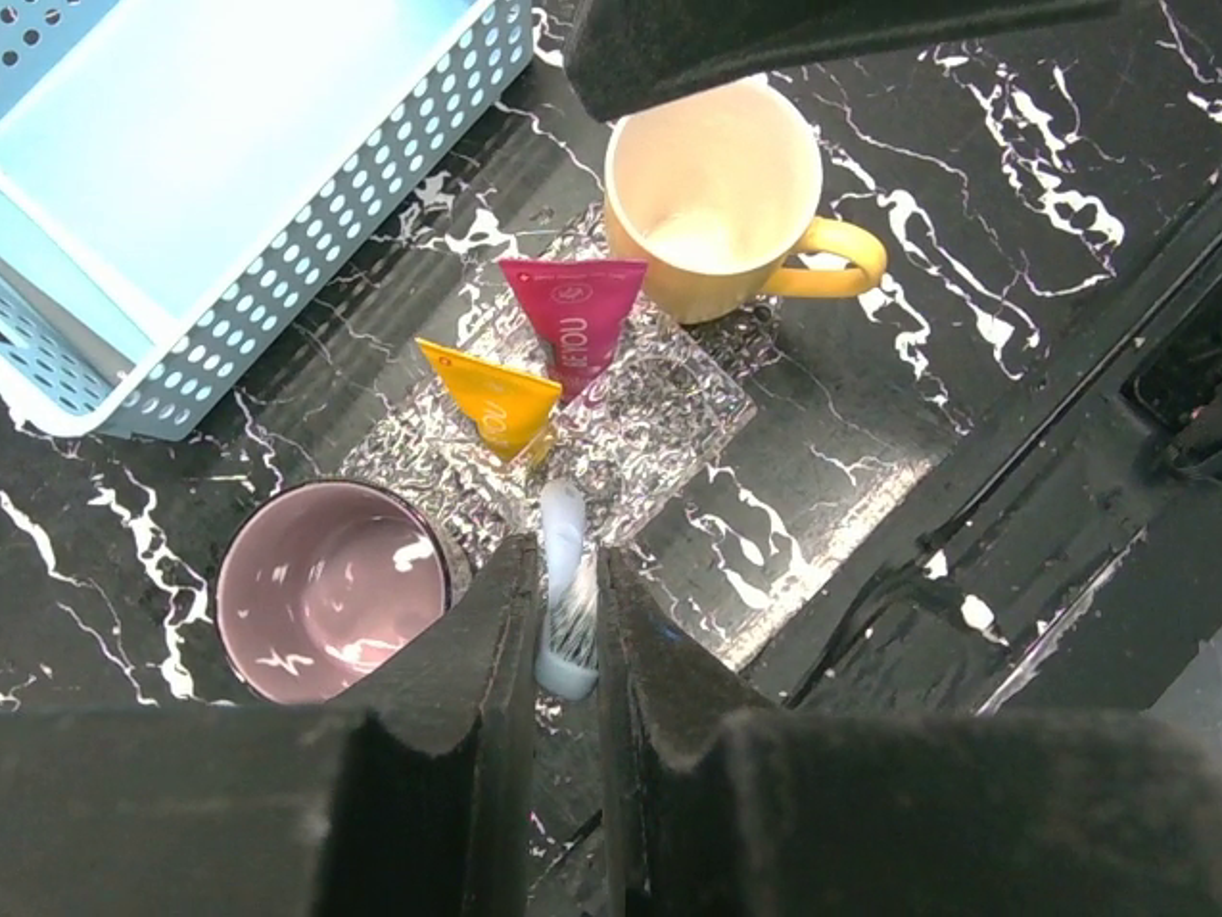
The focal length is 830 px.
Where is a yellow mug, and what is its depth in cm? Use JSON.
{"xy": [716, 154], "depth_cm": 34.9}
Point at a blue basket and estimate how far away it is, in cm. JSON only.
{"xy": [208, 135], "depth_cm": 42.4}
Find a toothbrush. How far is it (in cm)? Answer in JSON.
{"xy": [94, 350], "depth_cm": 40.4}
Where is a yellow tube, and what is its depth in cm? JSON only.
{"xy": [507, 399], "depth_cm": 27.8}
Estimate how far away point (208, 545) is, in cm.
39.8
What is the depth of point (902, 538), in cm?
39.7
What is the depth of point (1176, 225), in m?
0.415
